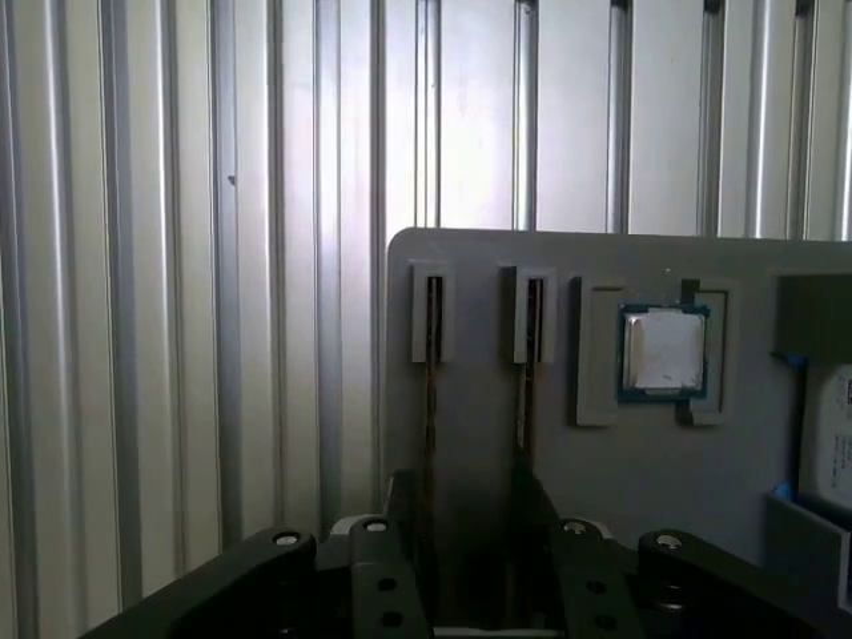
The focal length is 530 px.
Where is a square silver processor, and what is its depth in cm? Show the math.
Location: (663, 338)
Edges: (662, 393), (665, 309)
Apparent span = √((665 − 662)² + (393 − 309)²) = 84 px
Physical span ≈ 3.2 cm
Distance from the camera = focal length × physical span ÷ apparent span = 530 × 3.2 ÷ 84 = 20.2 cm
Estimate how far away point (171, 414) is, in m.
0.207
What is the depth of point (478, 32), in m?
0.207
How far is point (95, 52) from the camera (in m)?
0.197
